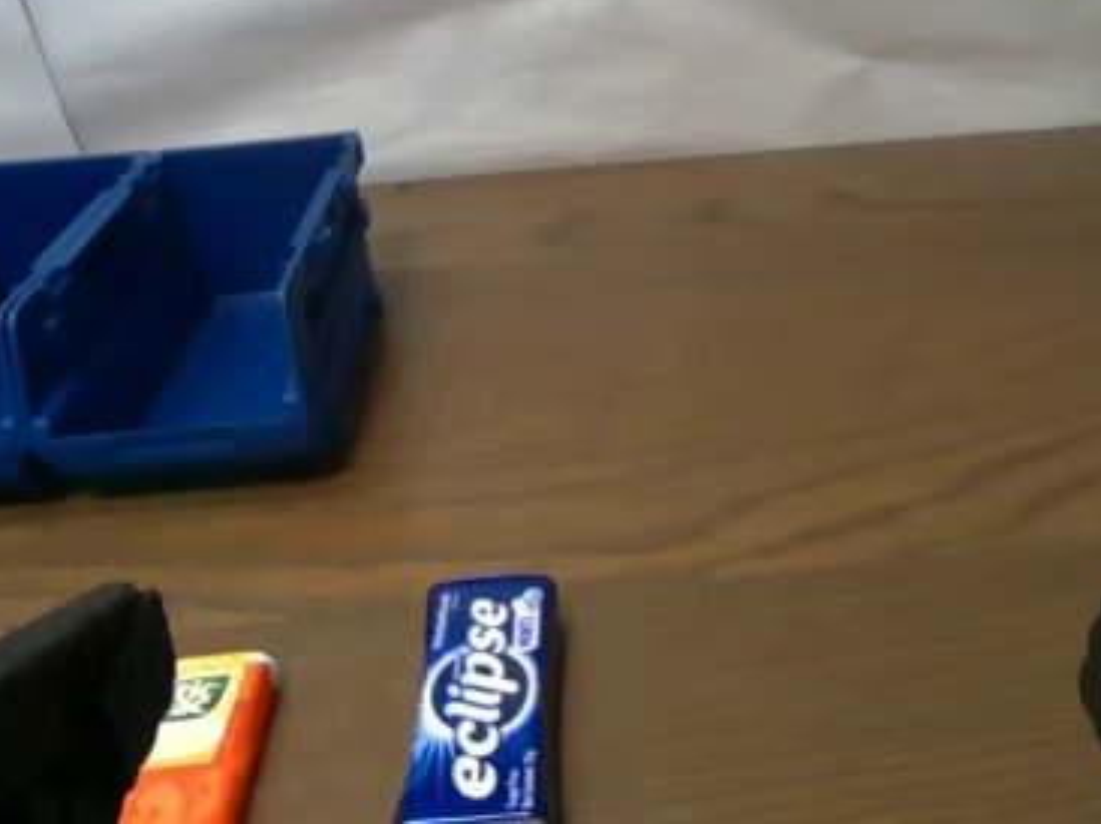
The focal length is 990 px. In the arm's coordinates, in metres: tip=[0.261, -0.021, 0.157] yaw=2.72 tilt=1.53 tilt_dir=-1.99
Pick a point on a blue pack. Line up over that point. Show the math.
Blue pack: pixel (494, 663)
Where the gripper would land: below the image
Gap right in the image ≈ -0.048 m
Gap up in the image ≈ 0.103 m
Image right, in the arm's axes = (cos(yaw), sin(yaw)) = (cos(2.72), sin(2.72)) = (-0.912, 0.409)
Image up, in the arm's axes = (-sin(yaw), cos(yaw)) = (-0.409, -0.912)
Move = gap right × image right + gap up × image up = -0.048 × (-0.912, 0.409) + 0.103 × (-0.409, -0.912) = (0.002, -0.114) m
New position = tip + move = (0.261, -0.021) + (0.002, -0.114) = (0.263, -0.135) m
Distance to move = √(0.002² + (-0.114)²) = 0.114 m
Lined up before the move (within 0.02 m)? 0.114 ≥ 0.02, so no
